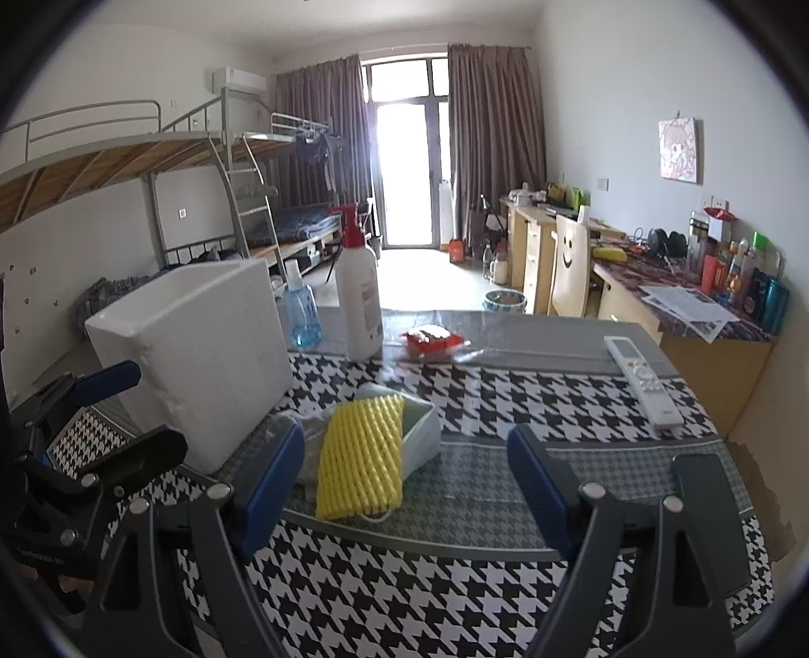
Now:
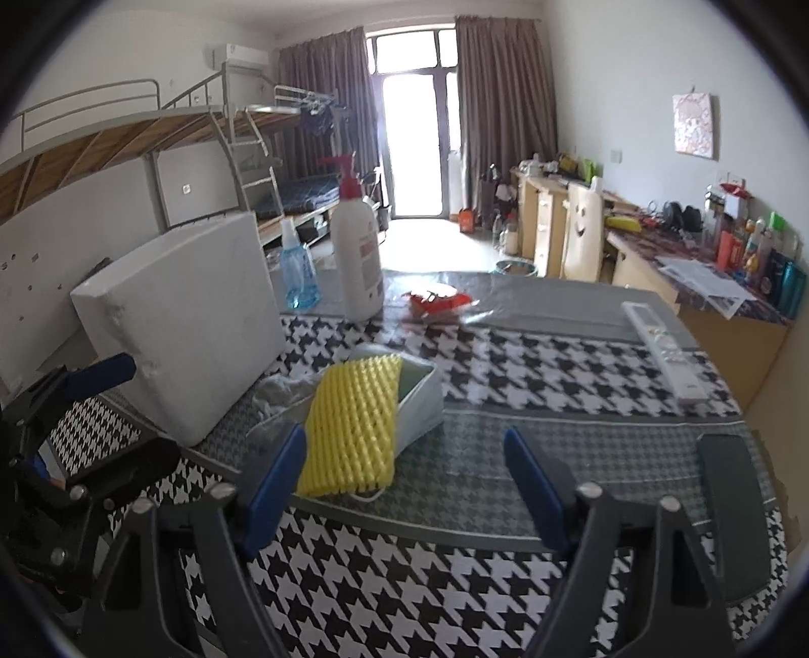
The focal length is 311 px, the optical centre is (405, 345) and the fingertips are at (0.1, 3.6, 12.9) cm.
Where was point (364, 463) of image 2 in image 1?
[377, 489]
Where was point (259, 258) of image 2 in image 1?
[271, 304]
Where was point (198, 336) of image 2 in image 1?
[217, 375]
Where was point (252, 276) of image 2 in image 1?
[263, 319]
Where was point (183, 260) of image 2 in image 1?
[203, 305]
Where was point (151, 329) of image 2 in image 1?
[176, 368]
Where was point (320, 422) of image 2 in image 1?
[334, 455]
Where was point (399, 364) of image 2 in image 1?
[402, 403]
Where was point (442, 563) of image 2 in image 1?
[443, 572]
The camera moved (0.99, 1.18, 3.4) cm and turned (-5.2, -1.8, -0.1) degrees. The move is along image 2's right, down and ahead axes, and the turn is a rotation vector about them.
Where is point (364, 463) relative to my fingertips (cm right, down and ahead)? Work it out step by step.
Same point in image 1: (377, 489)
Lens distortion: small
With the camera's turn undone = (377, 489) rotated by (5.2, 1.8, 0.1) degrees = (387, 456)
Parallax in x = 387 - 364 = 23 px
Pixels from centre = 387 - 405 = -18 px
Depth = (focal length * move right - pixels from centre * move ahead) / parallax = (311 * 0.99 - (-18) * 3.4) / 23 = (307.89 - (-61.2)) / 23 = 369.09 / 23 = 16.0 cm
Right of the camera ≈ -2.2 cm
Down from the camera ≈ 6.4 cm
From the fingertips = (right, down, depth) - fingertips = (-2.2, 6.4, 16.0) - (0.1, 3.6, 12.9) = (-2.3, 2.8, 3.1) cm
Between the fingers? no
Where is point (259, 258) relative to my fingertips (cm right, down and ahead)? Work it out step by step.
Same point in image 1: (271, 304)
Lens distortion: too large to triangulate
Estimated depth ≈ 27.8 cm
Right of the camera ≈ -14.6 cm
Down from the camera ≈ -8.6 cm
From the fingertips = (right, down, depth) - fingertips = (-14.6, -8.6, 27.8) - (0.1, 3.6, 12.9) = (-14.7, -12.2, 14.9) cm
Between the fingers? no
